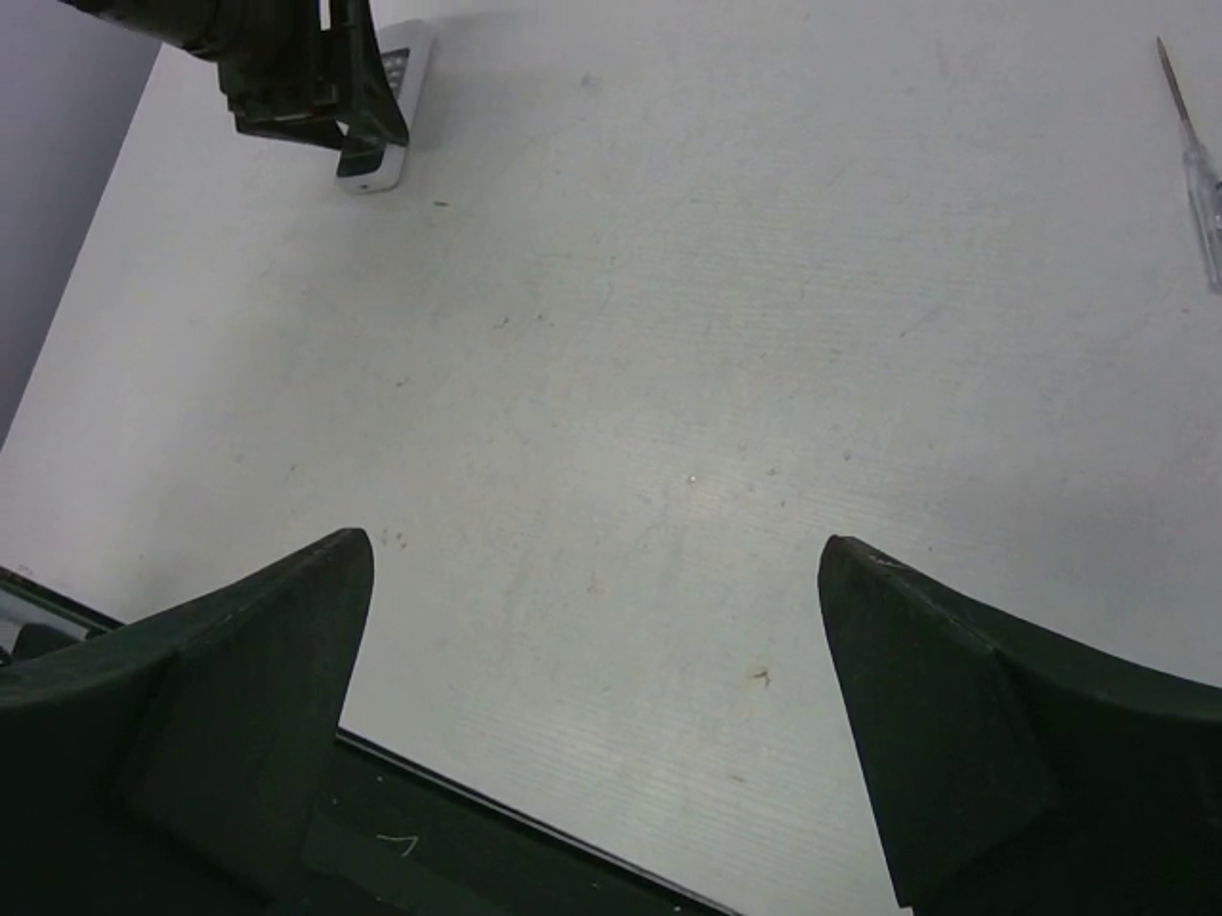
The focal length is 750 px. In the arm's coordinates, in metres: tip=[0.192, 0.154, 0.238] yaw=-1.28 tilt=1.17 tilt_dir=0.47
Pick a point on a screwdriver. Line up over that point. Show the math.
Screwdriver: at (1207, 191)
Going straight down, the gripper lands at: (791, 613)
Gap right in the picture ≈ 0.200 m
Gap up in the picture ≈ 0.182 m
Picture right, in the arm's axes = (cos(yaw), sin(yaw)) = (cos(-1.28), sin(-1.28)) = (0.287, -0.958)
Picture up, in the arm's axes = (-sin(yaw), cos(yaw)) = (0.958, 0.287)
Move = gap right · picture right + gap up · picture up = 0.200 · (0.287, -0.958) + 0.182 · (0.958, 0.287) = (0.232, -0.139) m
New position = tip + move = (0.192, 0.154) + (0.232, -0.139) = (0.424, 0.015) m
Length of the move = √(0.232² + (-0.139)²) = 0.270 m
Lined up to begin with (within 0.02 m)? 0.270 ≥ 0.02, so no
